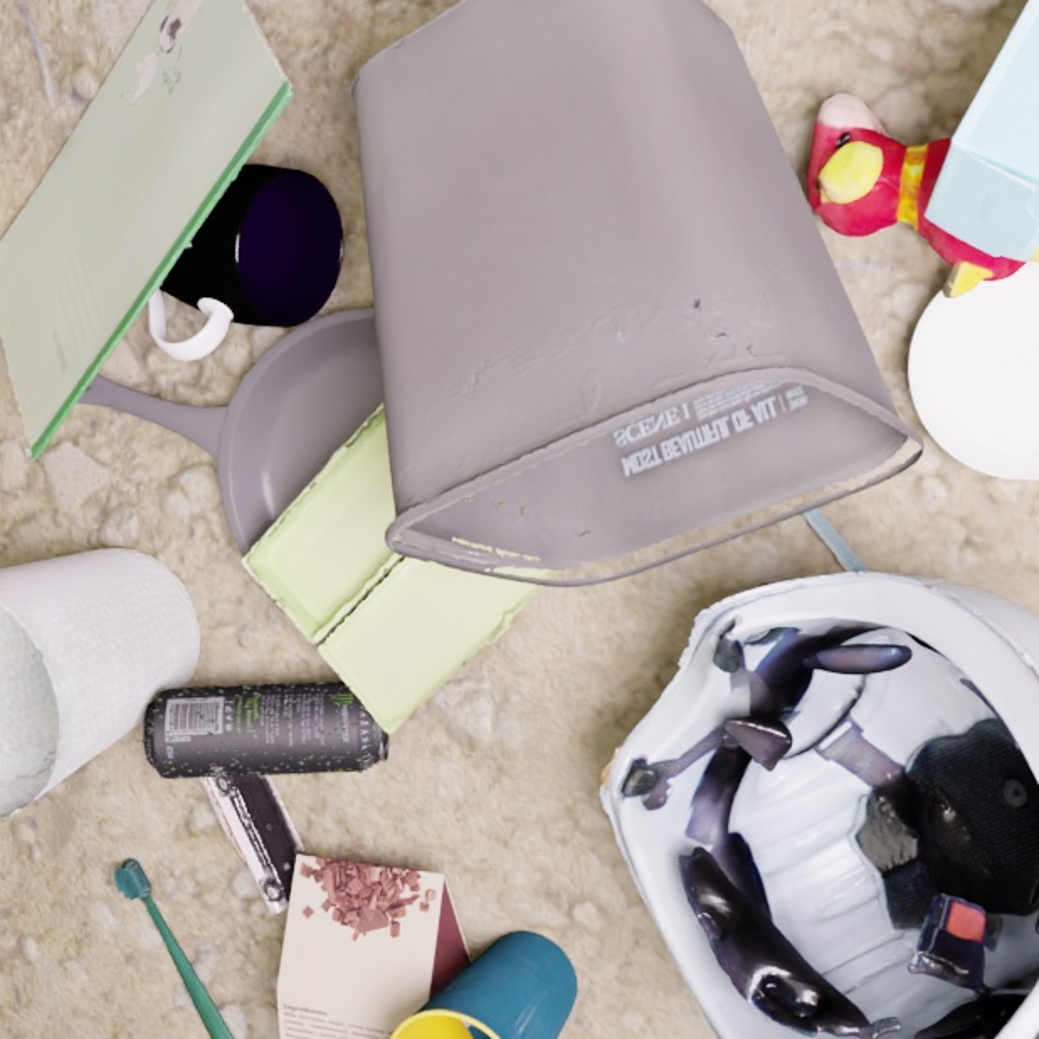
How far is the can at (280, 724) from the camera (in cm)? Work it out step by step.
Endpoints: (144, 746), (388, 735)
Actual span: about 14.1 cm
Span in the image = sqrt((388 - 144)^2 + (746 - 735)^2) = 244 px
Focal length: about 1540 px
Distance = focal length * actual span / span in the image = 1540 * 14.1 / 244 = 89.0 cm
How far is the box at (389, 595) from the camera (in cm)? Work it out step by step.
Endpoints: (307, 484), (465, 664)
Actual span: about 12.9 cm
Span in the image = sqrt((465 - 307)^2 + (664 - 484)^2) = 240 px
Distance = focal length * actual span / span in the image = 1540 * 12.9 / 240 = 82.8 cm
